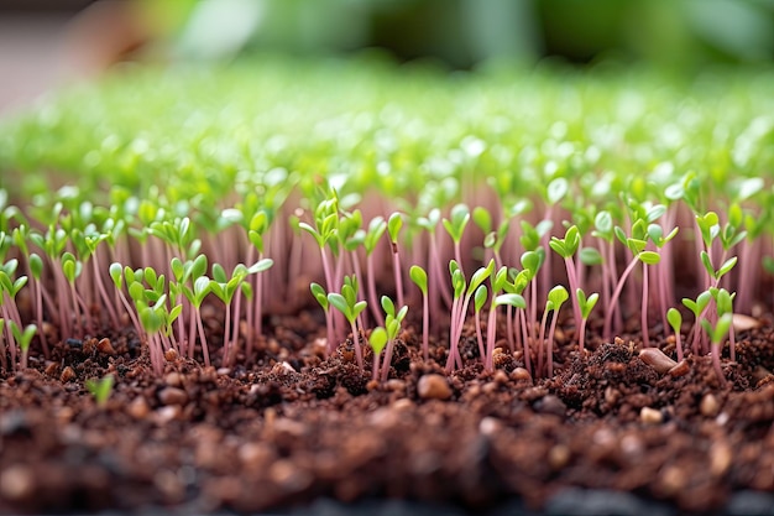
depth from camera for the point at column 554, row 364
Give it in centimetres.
39.6

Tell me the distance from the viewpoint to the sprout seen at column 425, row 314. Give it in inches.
15.5

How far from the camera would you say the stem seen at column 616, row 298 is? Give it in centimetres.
40.6

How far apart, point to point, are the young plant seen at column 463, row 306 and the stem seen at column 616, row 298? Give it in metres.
0.053

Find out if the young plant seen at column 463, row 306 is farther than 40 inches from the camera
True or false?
false

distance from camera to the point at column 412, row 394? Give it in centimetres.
36.4

